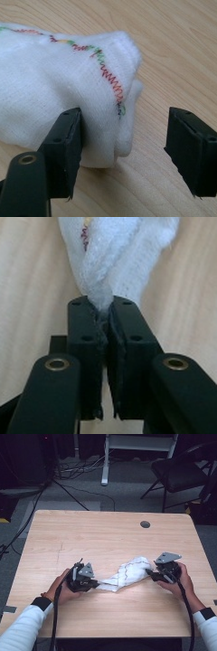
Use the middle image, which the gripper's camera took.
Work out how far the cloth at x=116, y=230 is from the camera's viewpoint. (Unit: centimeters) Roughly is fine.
12 centimeters, roughly.
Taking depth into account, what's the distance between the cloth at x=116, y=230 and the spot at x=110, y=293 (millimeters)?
They're about 27 millimeters apart.
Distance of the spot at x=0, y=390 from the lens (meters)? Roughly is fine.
About 0.11 meters.
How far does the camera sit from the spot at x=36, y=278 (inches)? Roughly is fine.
The spot at x=36, y=278 sits about 5 inches away.
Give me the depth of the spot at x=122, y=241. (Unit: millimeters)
Roughly 119 millimeters.
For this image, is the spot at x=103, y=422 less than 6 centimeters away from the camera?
no
